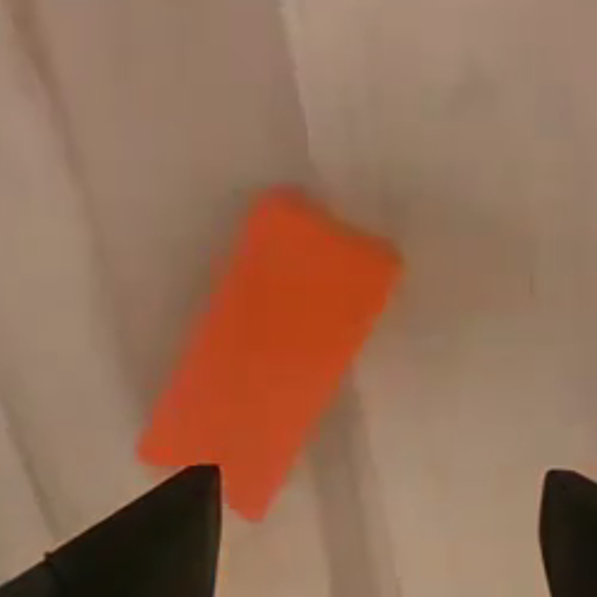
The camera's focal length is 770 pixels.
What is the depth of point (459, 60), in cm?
14.5
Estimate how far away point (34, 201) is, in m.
0.166
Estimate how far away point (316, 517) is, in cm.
17.8
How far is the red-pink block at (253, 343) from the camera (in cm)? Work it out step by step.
True size ≈ 3.1 cm
Endpoints: (199, 314), (337, 390)
Apparent size = √((337 − 199)² + (390 − 314)²) = 158 px
Distance from the camera = focal length × true size ÷ apparent size = 770 × 3.1 ÷ 158 = 15.1 cm
